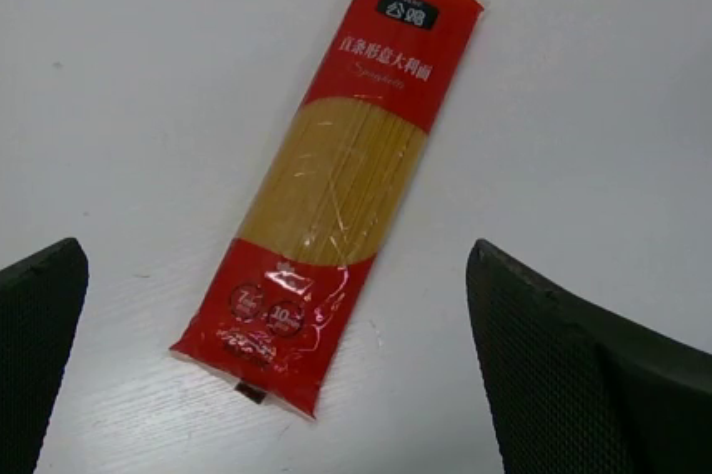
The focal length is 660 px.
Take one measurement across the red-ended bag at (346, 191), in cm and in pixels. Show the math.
Physical size ≈ 8.0 cm
Edges: (274, 161), (394, 211)
Size in pixels = sqrt((394 - 274)^2 + (211 - 161)^2) = 130 px
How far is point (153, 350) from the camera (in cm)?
39.4
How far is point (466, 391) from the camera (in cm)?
37.4
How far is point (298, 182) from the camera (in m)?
0.394
